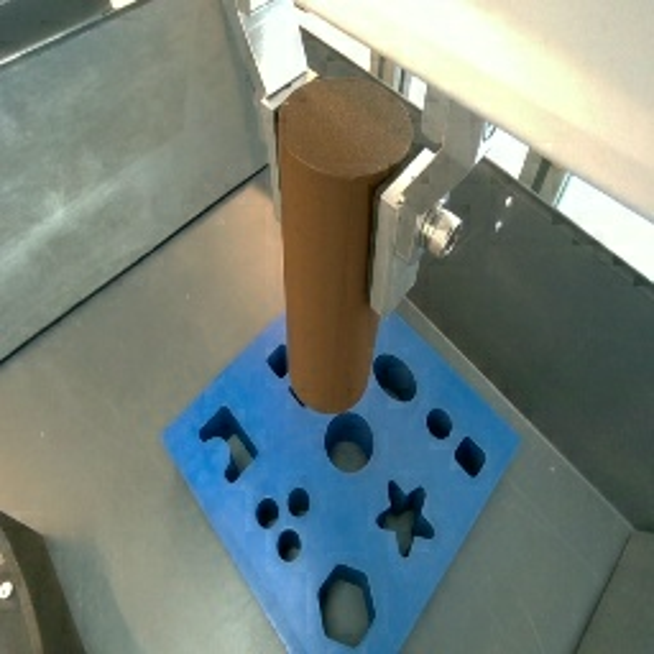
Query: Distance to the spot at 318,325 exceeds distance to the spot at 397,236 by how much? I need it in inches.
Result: 1.3 in.
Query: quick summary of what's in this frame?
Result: A gripper holds a brown cylinder above a blue board with variously shaped cutouts, inside a grey metal-walled area.
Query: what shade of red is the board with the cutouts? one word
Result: Blue
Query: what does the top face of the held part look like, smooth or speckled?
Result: finely speckled, grainy
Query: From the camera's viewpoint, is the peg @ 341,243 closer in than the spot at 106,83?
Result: Yes.
